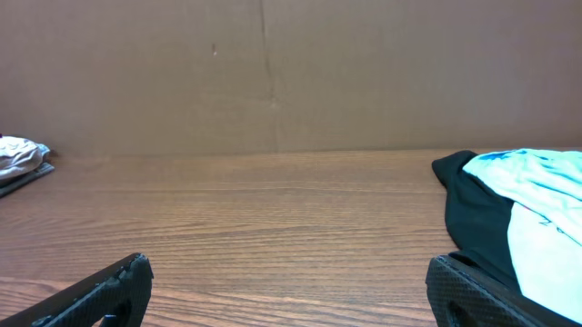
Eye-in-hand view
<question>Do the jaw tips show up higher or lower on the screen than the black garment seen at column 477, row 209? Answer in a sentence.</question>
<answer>The jaw tips are lower in the photo.</answer>
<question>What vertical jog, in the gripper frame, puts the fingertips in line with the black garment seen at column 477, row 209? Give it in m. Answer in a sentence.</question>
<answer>The up/down move of the end effector in its own frame that lines it up with the black garment seen at column 477, row 209 is 0.147 m down.</answer>
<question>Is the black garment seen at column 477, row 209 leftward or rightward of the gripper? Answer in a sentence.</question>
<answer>Relative to the gripper, the black garment seen at column 477, row 209 is on the right.</answer>
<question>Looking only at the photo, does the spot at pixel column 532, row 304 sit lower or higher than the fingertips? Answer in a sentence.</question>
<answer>In the photo, the spot at pixel column 532, row 304 appears lower than the fingertips.</answer>
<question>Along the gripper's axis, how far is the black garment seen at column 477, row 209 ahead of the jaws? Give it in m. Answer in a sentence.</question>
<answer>Along where the gripper points, the separation between its tips and the black garment seen at column 477, row 209 is 0.257 m.</answer>
